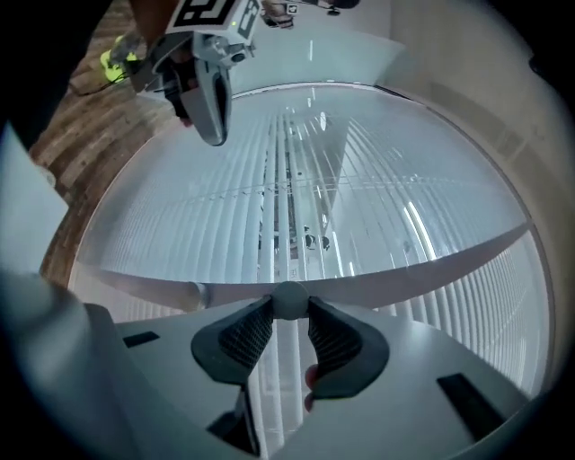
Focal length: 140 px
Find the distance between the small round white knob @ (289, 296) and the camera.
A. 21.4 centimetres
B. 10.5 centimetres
B
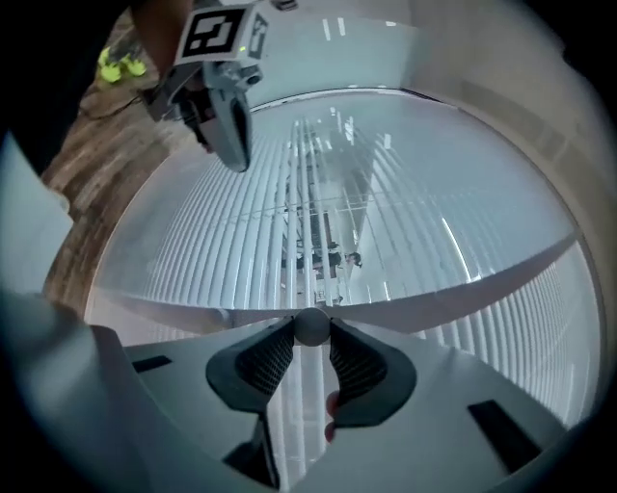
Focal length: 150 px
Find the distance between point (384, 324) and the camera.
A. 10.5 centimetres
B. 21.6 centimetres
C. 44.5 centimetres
A
